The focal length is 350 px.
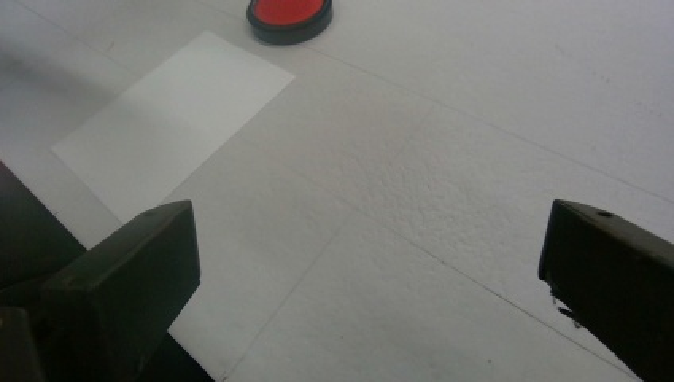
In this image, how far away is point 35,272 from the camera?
7.56 inches

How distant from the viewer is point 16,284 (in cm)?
18.7

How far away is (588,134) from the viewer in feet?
0.654

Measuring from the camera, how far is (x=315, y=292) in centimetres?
17.3

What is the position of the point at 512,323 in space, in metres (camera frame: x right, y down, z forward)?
(0.080, 0.060, 0.155)

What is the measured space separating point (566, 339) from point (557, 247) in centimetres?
9.6

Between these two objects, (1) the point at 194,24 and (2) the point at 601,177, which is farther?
(1) the point at 194,24

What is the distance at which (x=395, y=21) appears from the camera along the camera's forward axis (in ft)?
0.880

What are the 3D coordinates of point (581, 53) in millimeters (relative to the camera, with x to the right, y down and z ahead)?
(165, -92, 231)

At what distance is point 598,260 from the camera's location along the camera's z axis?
73 millimetres

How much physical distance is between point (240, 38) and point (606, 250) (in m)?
0.280

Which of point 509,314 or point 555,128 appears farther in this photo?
point 555,128

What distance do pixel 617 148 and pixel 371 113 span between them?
0.465 ft

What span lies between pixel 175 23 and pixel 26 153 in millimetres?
154

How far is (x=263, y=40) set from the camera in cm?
27.2

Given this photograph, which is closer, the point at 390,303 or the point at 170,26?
the point at 390,303

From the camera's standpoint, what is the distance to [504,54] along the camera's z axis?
238 millimetres
